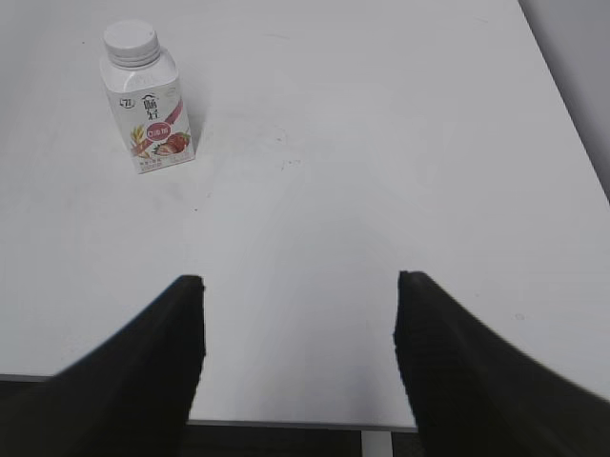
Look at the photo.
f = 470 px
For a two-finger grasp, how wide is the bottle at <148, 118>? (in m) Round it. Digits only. 0.05
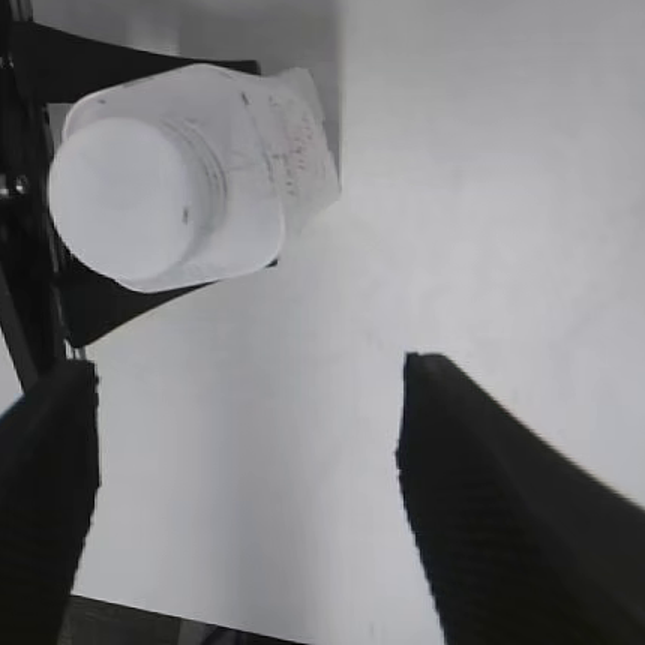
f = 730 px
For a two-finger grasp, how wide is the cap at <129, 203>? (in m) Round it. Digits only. 0.04
